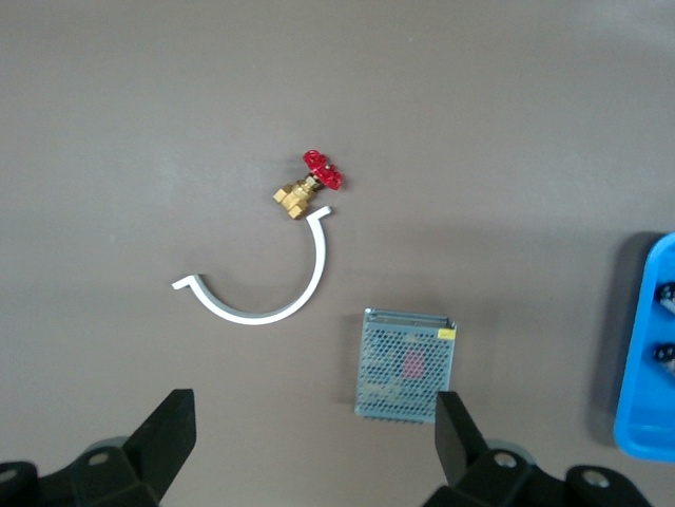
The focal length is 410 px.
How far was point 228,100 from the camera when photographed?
1.512ft

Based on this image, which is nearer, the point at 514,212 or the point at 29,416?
the point at 514,212

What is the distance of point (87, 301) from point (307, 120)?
0.343m

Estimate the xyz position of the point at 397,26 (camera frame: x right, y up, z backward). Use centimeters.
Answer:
(6.2, 25.4, -44.7)

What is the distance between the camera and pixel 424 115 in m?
0.457

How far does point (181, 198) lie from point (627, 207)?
0.513m

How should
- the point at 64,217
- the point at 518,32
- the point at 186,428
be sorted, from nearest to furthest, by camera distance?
the point at 186,428
the point at 518,32
the point at 64,217

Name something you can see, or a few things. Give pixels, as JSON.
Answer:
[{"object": "grey mesh box", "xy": [405, 364]}]

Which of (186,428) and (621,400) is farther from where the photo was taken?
(621,400)

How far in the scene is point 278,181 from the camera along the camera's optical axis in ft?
1.544

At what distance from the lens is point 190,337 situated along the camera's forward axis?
1.628ft

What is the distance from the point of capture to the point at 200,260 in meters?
0.484

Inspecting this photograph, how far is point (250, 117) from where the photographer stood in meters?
0.463

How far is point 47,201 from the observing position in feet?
1.577

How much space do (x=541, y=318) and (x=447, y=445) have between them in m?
0.404

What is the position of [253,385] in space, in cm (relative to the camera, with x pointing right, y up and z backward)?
(-10.7, -15.6, -50.2)

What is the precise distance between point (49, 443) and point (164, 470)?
53.4 cm

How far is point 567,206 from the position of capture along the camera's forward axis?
465mm
